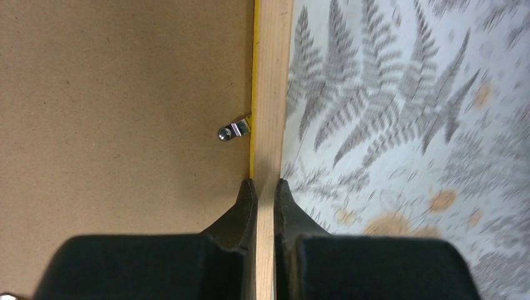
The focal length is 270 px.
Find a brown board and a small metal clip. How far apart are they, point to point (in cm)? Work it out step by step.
Brown board: at (125, 125), depth ~ 12.7 cm
Small metal clip: at (232, 130), depth ~ 13.9 cm
Gap across the image ~ 4.9 cm
Depth gap = 13.9 - 12.7 = 1.2 cm
Distance = sqrt(gap across the image**2 + depth gap**2) = sqrt(4.9**2 + 1.2**2) = 5.0 cm
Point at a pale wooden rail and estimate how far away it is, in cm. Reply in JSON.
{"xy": [272, 94], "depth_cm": 12.8}
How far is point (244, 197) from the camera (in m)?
0.114
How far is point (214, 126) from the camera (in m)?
0.137
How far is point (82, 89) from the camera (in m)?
0.118
